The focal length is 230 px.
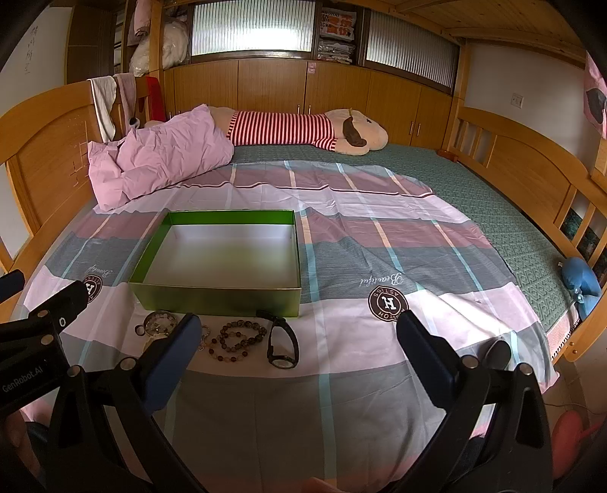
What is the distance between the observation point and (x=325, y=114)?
1104 mm

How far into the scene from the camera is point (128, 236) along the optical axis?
479mm

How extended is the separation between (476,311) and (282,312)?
1.256 ft

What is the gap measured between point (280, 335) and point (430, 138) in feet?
5.551

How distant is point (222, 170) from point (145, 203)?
311 mm

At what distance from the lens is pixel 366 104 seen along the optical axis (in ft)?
3.930

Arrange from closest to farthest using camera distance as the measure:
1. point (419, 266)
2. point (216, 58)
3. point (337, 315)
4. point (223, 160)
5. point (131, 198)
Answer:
1. point (337, 315)
2. point (419, 266)
3. point (131, 198)
4. point (223, 160)
5. point (216, 58)

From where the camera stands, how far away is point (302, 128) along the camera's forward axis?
3.446 ft

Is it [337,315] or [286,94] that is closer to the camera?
[337,315]

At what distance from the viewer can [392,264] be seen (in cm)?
46.9

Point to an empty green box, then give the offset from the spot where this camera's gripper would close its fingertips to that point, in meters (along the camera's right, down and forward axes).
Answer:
(216,300), offset (-0.123, 0.042, 0.193)

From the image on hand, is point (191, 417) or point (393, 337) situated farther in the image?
point (393, 337)

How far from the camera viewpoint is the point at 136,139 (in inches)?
23.55

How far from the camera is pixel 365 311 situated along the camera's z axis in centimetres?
37.8

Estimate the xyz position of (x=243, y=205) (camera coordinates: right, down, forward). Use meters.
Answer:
(-0.151, -0.110, 0.608)

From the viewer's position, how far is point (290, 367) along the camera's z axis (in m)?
0.296

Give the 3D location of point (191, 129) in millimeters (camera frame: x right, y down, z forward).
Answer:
(-402, -434, 720)

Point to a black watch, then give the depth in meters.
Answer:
(282, 343), 0.324 meters

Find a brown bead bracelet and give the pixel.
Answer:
(236, 339)

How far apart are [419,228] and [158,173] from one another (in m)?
0.808
